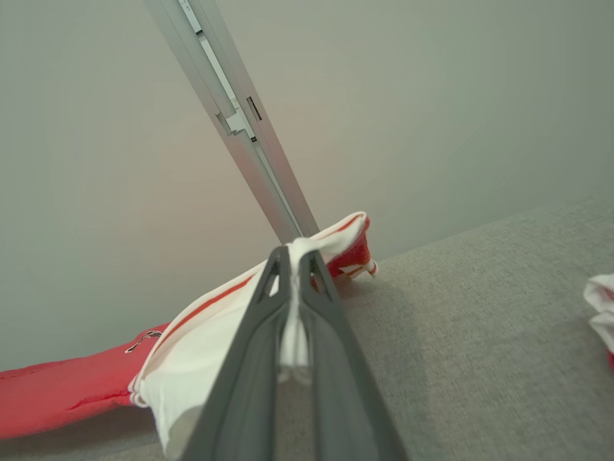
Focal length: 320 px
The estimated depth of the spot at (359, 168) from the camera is 52 cm.
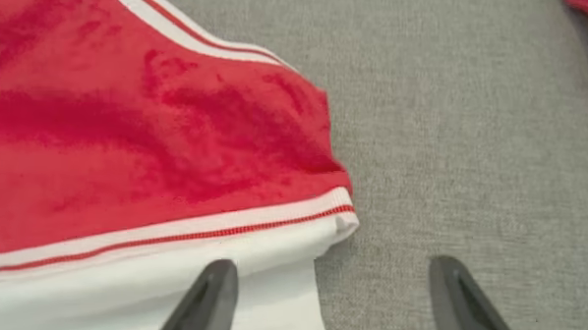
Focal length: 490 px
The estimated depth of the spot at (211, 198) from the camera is 16 cm.
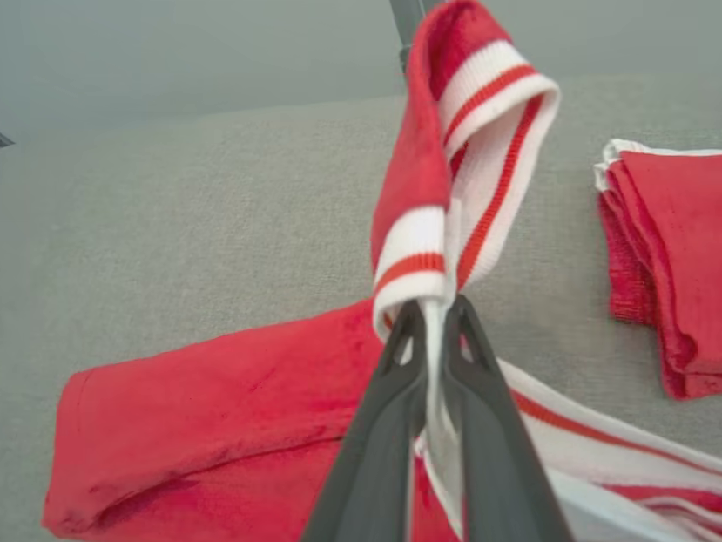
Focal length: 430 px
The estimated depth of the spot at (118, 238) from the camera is 40 cm.
